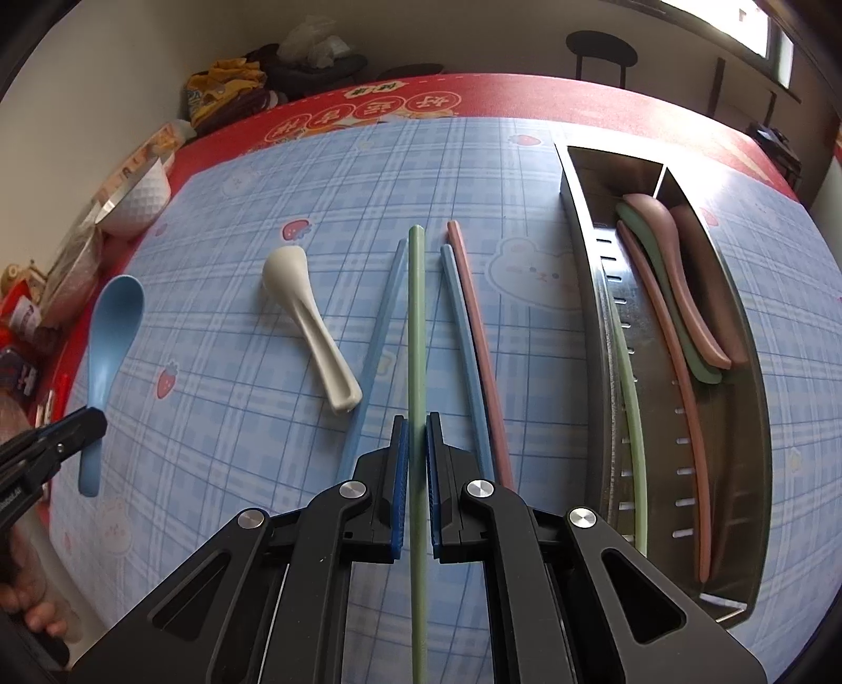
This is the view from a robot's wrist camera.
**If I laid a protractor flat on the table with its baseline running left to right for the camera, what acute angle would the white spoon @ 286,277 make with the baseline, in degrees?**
63°

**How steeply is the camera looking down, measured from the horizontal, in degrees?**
61°

